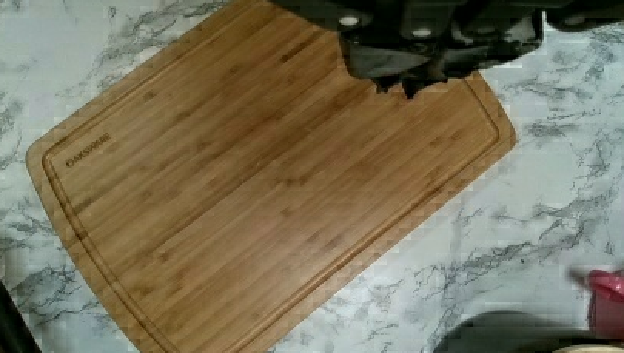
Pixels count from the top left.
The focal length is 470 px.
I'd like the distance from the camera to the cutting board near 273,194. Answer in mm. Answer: 458 millimetres.
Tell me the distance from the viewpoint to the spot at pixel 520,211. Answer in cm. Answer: 47.2 centimetres.
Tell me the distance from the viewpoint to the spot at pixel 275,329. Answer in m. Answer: 0.445 metres.
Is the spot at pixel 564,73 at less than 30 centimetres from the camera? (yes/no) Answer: No.
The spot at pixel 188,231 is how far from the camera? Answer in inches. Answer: 17.9 inches.
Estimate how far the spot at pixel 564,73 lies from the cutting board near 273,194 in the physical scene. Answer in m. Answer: 0.327 metres.
